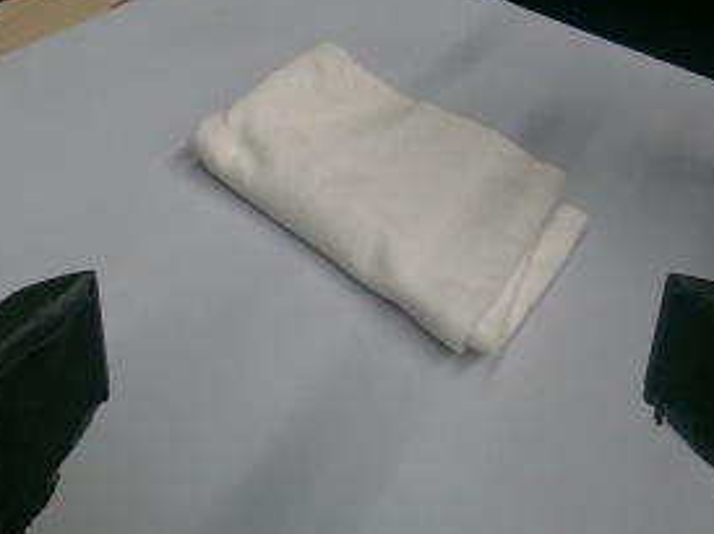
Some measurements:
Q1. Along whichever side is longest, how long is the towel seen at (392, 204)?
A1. 193 millimetres

